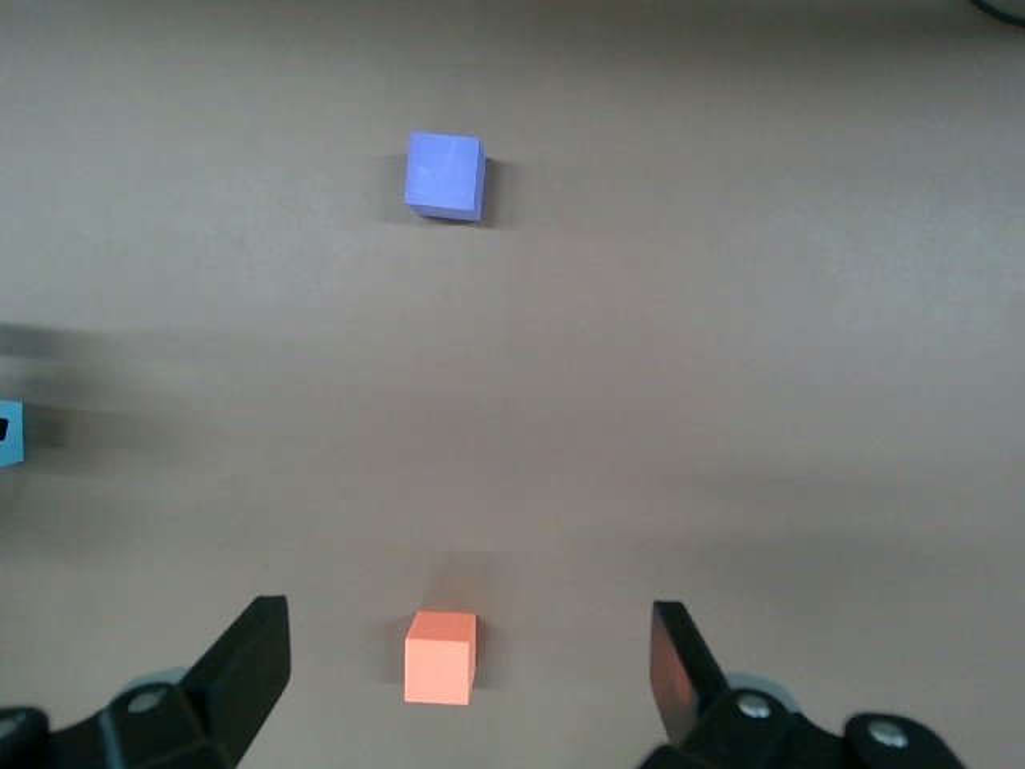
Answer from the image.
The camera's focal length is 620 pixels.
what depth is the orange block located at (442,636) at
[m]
0.584 metres
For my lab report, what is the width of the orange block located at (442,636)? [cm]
6.5 centimetres
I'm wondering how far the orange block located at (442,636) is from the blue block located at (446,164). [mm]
430 millimetres
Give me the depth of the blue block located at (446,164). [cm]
52.6 centimetres
